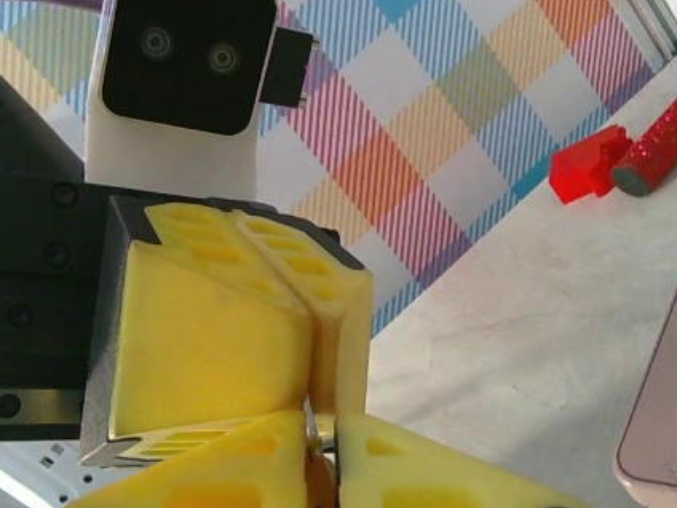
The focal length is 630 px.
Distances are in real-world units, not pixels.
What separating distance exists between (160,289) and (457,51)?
0.739 metres

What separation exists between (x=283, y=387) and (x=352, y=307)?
18 millimetres

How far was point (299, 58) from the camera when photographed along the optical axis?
180 millimetres

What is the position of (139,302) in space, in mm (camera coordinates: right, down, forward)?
(-33, 8, 104)

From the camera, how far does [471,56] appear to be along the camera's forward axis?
2.553 feet

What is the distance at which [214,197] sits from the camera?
0.554ft

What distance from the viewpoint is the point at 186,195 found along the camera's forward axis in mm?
180

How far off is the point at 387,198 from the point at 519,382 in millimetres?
327

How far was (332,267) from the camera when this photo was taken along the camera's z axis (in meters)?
0.129

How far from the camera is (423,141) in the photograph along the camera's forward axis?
0.780m

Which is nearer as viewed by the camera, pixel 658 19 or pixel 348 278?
pixel 348 278

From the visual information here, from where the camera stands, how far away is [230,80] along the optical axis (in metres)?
0.169

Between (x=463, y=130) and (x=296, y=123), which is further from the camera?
(x=463, y=130)

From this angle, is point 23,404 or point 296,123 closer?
point 23,404

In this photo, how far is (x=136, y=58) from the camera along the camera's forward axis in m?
0.159

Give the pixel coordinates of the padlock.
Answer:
(318,481)

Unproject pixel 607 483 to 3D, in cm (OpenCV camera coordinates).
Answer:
(16.3, 13.8, 39.6)

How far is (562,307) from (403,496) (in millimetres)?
512
